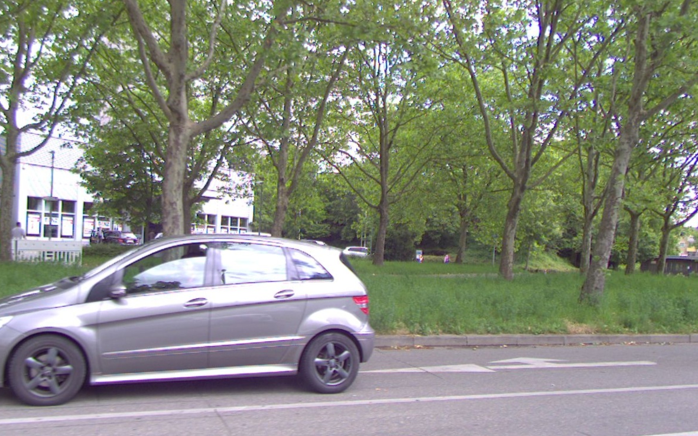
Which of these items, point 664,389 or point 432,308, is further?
point 432,308

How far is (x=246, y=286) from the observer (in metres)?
5.73

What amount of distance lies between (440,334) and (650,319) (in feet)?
16.0

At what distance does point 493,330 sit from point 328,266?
4.95 m

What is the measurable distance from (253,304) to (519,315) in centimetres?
689

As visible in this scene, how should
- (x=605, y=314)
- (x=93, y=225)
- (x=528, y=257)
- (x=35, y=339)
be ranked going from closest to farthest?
(x=35, y=339)
(x=605, y=314)
(x=93, y=225)
(x=528, y=257)

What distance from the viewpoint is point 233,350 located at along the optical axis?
218 inches

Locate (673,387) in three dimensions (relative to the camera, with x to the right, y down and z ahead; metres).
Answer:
(3.75, 1.91, 7.16)

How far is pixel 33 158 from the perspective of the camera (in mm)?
40096

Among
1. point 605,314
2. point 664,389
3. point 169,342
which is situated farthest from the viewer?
point 605,314

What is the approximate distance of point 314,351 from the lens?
5.96m

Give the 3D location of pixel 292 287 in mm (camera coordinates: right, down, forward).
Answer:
(-591, 688, 5962)

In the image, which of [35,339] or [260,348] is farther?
[260,348]

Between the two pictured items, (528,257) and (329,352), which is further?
(528,257)

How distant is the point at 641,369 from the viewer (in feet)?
26.7

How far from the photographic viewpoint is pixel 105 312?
507cm

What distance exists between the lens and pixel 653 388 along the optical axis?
704cm

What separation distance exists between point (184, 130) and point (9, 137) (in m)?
10.1

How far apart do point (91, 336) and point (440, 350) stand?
538 centimetres

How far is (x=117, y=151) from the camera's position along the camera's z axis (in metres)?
29.4

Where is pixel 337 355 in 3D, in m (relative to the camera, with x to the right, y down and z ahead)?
(-0.13, 1.38, 6.06)

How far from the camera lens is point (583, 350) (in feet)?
31.1

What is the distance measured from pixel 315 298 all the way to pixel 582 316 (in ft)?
24.1
